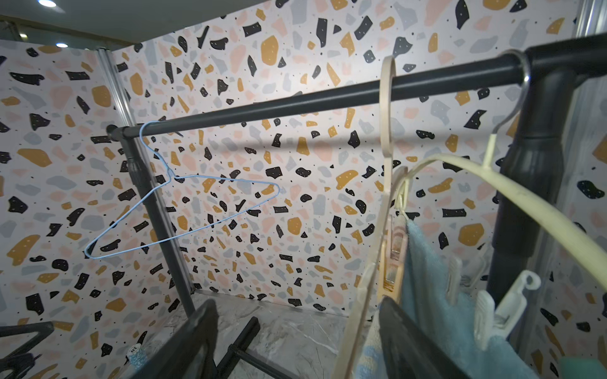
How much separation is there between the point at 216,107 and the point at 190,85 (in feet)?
0.354

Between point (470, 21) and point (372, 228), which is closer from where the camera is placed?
point (470, 21)

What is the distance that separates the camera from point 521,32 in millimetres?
411

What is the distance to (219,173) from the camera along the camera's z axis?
762 millimetres

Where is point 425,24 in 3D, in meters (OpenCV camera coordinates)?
(0.275, -0.332, 0.460)

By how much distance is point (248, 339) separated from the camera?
0.718 meters

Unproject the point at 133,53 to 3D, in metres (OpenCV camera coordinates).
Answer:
(-0.546, -0.416, 0.699)

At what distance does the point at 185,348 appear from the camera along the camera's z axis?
6.8cm

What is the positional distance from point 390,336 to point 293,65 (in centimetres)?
61.6

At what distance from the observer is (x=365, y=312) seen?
0.454 feet

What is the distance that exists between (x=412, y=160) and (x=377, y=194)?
124 millimetres

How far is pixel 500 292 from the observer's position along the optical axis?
0.188 meters

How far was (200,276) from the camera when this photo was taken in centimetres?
98.3

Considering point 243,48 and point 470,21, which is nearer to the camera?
point 470,21

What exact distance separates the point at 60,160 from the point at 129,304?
51.4cm

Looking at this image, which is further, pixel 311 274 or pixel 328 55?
pixel 311 274

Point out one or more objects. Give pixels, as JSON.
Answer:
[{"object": "orange clothespin", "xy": [392, 259]}]

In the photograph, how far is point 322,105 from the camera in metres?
0.212
